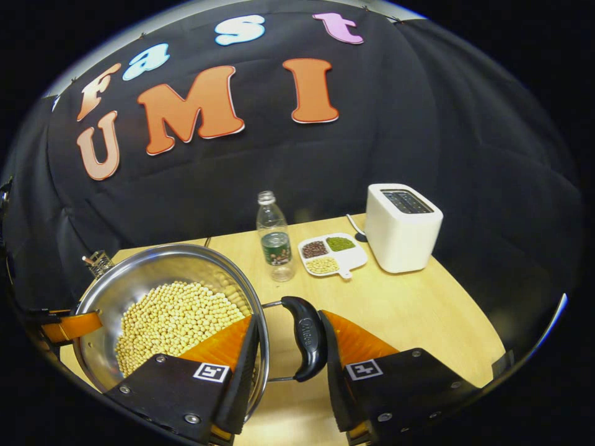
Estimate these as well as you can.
Tell me the distance from the camera to the divided dish at pixel (333, 254). Measure in m. Digits only. -> 0.477
Is the white toaster at pixel (402, 228) nearer to the camera than the surface at (206, 204), or the other way round? -> white toaster at pixel (402, 228)
From the camera, how far is the surface at (337, 189) (m)? Digits only. -> 0.698
Of the surface at (331, 90) and the bottle at pixel (274, 239), which sits deeper in the scene? -> surface at (331, 90)
Please tell me the depth of the surface at (383, 237) as seen from the camera. Measure in m. Digits only. -> 0.402
What distance separates the surface at (308, 205) from the camera (m)? Digits only. -> 0.714
